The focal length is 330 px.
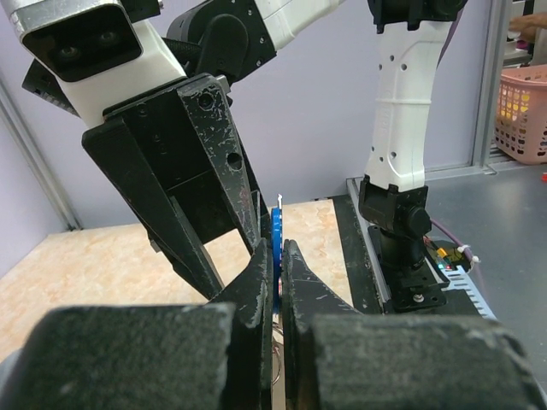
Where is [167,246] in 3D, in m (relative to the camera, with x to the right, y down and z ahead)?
(-0.055, 0.020, 0.165)

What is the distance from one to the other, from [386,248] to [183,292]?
13.27 inches

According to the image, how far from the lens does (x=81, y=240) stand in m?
0.77

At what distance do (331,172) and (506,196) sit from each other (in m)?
0.36

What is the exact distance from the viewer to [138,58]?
0.523 ft

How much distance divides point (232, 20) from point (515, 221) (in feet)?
1.88

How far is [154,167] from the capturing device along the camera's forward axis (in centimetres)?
17.8

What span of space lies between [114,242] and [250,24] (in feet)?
2.11

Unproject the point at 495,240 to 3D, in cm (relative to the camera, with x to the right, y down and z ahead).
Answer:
(35.1, 5.6, 53.4)

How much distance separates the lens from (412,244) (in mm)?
473

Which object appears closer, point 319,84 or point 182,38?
point 182,38

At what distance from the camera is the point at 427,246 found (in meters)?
0.55

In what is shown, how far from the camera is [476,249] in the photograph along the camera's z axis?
1.720 ft

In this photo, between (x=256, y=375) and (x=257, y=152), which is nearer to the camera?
(x=256, y=375)

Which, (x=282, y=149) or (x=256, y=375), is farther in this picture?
(x=282, y=149)

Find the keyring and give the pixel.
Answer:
[276, 232]

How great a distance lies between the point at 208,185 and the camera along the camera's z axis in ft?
0.65

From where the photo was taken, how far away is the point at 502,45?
618 mm
